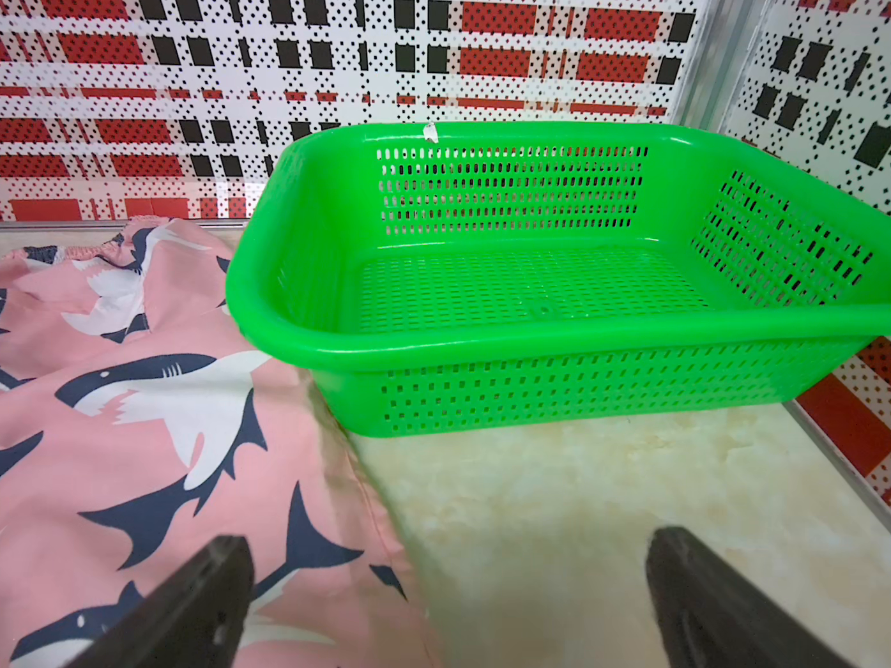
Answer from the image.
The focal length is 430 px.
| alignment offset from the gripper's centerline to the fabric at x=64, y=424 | 19.8 cm left / 5.5 cm down |
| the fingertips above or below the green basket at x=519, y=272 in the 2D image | Below |
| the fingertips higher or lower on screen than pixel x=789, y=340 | Lower |
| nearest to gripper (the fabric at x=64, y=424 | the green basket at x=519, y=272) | The fabric |
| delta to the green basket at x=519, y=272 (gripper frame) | 6.8 cm right / 5.1 cm down / 31.3 cm forward |
